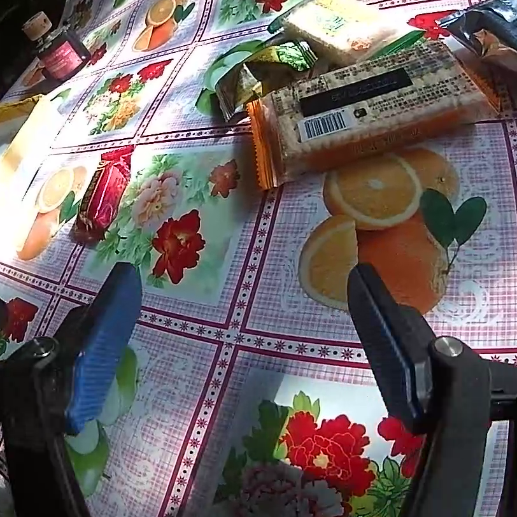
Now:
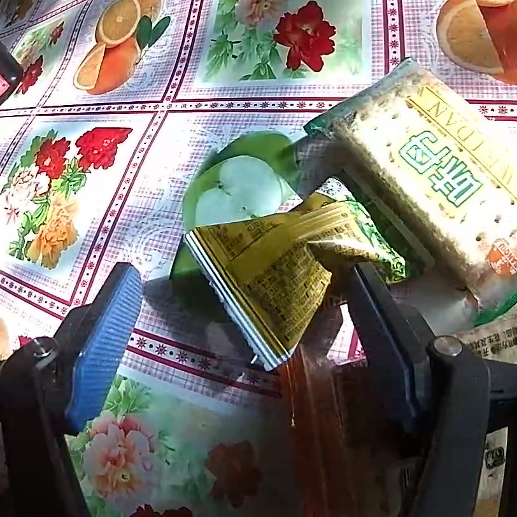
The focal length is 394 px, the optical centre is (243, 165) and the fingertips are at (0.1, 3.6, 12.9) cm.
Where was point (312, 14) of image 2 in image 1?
out of view
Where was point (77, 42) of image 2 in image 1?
[133, 28]
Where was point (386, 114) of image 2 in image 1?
[304, 10]
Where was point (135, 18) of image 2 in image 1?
[172, 7]
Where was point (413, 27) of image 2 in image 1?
out of view
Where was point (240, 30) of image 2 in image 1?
[236, 1]
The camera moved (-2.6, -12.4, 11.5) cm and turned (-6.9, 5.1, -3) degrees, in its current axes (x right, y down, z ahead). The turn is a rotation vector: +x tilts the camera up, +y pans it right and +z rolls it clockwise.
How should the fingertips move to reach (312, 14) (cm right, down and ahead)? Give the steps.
Same point in image 1: out of view, so can't triangulate
Depth by eye ≈ 19.9 cm
Right of the camera ≈ 3.7 cm
Down from the camera ≈ -8.1 cm
From the fingertips = (right, down, depth) - fingertips = (3.7, -8.1, 19.9) - (0.1, 3.6, 12.9) = (3.6, -11.7, 7.0) cm
If I closed now, would that point be between the fingertips? no
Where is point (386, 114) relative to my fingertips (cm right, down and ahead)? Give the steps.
Same point in image 1: (304, 10)
Lens distortion: too large to triangulate
Depth by eye ≈ 14.1 cm
Right of the camera ≈ 5.4 cm
Down from the camera ≈ -1.9 cm
From the fingertips = (right, down, depth) - fingertips = (5.4, -1.9, 14.1) - (0.1, 3.6, 12.9) = (5.3, -5.5, 1.2) cm
If I closed now, would that point be between the fingertips? no
